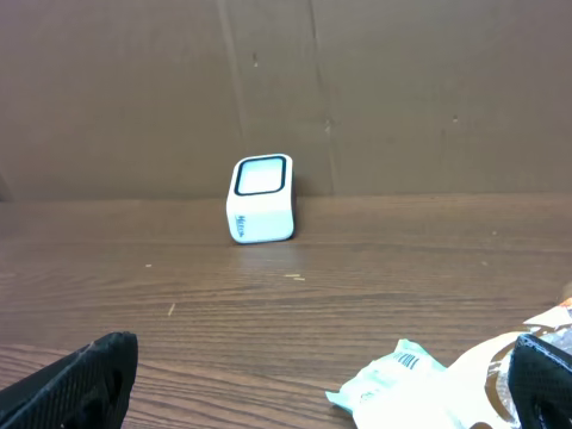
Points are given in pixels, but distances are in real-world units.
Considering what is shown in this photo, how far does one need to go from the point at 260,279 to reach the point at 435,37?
395 mm

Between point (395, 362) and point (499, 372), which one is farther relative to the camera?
point (395, 362)

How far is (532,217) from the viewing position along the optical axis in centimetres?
48.7

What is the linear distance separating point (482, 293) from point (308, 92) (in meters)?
0.391

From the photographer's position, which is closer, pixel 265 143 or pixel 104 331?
pixel 104 331

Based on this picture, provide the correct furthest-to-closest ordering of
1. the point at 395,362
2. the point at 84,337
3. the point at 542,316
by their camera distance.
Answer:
1. the point at 84,337
2. the point at 395,362
3. the point at 542,316

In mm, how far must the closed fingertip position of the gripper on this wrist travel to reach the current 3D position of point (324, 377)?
246

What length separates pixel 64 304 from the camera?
1.604 ft

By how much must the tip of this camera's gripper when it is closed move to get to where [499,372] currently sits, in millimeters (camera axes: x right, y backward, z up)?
(120, -126, -61)

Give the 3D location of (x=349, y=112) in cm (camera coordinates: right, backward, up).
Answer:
(10.0, -59.5, 15.9)

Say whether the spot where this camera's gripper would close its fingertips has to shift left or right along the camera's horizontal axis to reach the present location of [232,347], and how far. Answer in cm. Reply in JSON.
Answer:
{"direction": "left", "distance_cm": 5.7}

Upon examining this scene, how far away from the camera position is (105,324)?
0.436m

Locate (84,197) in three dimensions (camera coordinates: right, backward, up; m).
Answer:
(-0.436, -0.880, 0.038)

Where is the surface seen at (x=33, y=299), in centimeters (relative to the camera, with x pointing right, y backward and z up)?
(-31.3, -51.0, -10.6)

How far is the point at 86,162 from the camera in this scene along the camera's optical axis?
2.732ft

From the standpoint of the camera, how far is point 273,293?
1.429 ft

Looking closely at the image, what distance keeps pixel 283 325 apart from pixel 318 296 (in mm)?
54

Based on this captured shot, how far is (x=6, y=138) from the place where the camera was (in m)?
0.882

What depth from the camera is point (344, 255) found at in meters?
0.483

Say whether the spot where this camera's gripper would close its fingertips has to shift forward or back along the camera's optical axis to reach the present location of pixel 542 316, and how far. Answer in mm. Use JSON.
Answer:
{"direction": "forward", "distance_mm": 150}

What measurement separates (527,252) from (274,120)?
420mm

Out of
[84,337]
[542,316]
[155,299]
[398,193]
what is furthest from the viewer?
[398,193]

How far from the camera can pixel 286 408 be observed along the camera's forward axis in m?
0.299

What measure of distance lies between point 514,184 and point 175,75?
575 millimetres

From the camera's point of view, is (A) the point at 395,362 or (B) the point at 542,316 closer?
(B) the point at 542,316

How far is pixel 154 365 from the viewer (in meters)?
0.368

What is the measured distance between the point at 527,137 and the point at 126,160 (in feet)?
2.328
